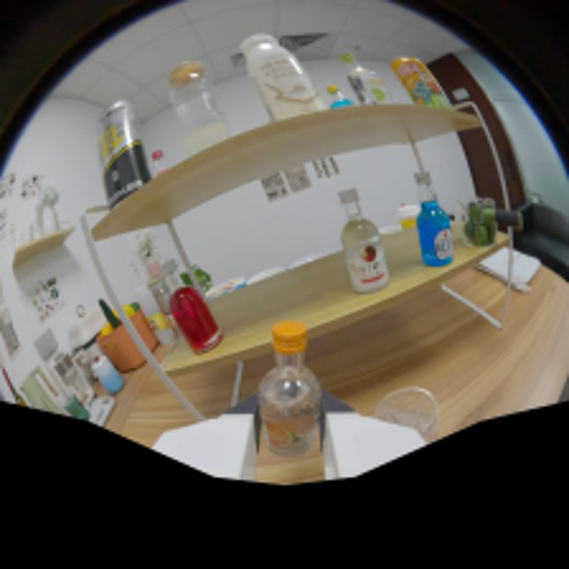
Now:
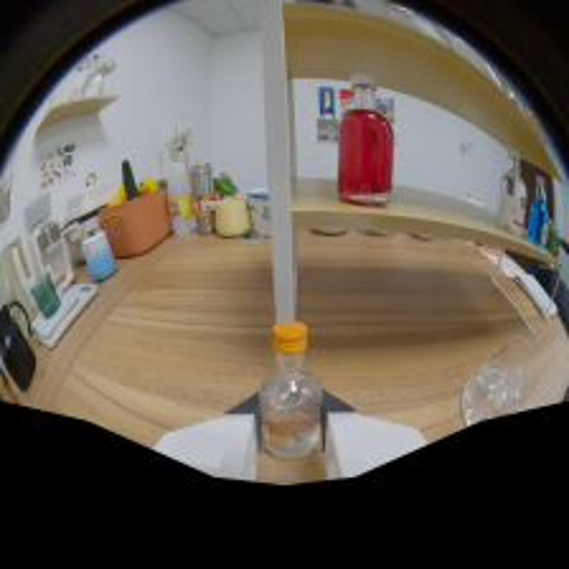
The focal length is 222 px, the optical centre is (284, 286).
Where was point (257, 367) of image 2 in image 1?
hidden
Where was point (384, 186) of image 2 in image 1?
[207, 336]
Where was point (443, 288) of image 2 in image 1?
[373, 330]
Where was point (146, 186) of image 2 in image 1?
[124, 314]
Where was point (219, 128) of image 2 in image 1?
[179, 219]
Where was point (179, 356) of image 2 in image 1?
hidden
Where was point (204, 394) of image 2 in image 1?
hidden
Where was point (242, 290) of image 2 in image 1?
[207, 386]
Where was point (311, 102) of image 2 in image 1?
hidden
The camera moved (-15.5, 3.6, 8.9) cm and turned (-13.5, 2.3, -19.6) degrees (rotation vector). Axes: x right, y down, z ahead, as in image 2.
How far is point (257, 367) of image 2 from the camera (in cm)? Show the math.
Same point in image 1: hidden, so can't triangulate
Depth by eye ≈ 21.9 cm
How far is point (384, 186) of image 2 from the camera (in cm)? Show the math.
Same point in image 1: (207, 336)
Lens distortion: too large to triangulate
Depth by eye ≈ 12.2 cm
